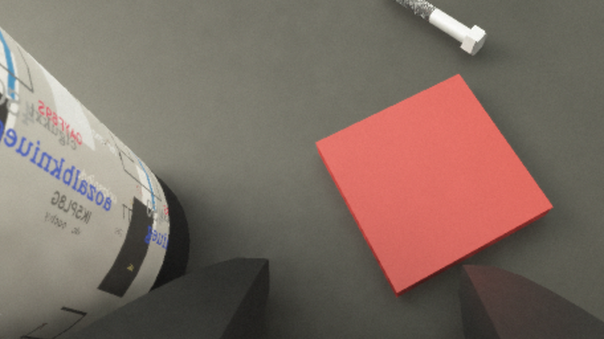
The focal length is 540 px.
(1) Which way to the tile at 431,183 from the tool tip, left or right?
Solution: right
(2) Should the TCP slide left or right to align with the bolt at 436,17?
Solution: right
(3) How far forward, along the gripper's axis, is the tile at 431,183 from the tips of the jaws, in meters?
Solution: 0.017
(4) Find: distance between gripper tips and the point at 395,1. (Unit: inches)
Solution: 3.6
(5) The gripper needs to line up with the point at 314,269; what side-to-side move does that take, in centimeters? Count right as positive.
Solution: -1.3
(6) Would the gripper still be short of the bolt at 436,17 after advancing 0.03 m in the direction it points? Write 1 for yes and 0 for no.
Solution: 1
